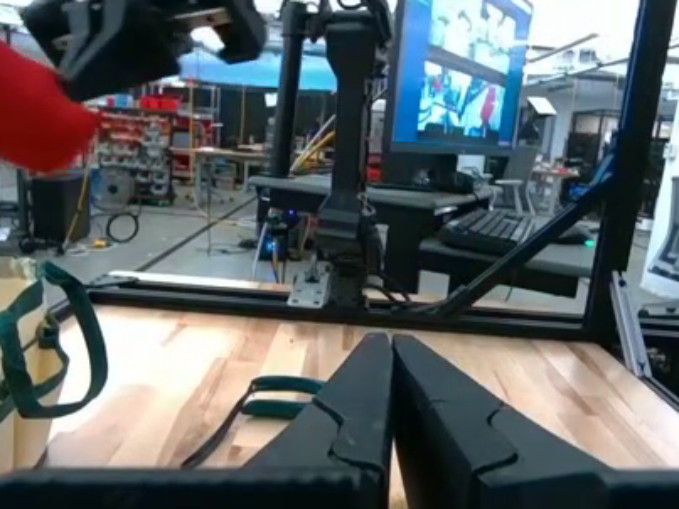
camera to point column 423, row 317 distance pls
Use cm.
67.2 cm
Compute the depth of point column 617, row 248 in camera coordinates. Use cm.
72.0 cm
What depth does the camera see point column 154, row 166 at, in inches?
175.3 in
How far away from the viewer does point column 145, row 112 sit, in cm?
434.9 cm
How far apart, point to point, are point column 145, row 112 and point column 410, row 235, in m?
3.840 m
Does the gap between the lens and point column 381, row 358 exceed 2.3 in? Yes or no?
Yes
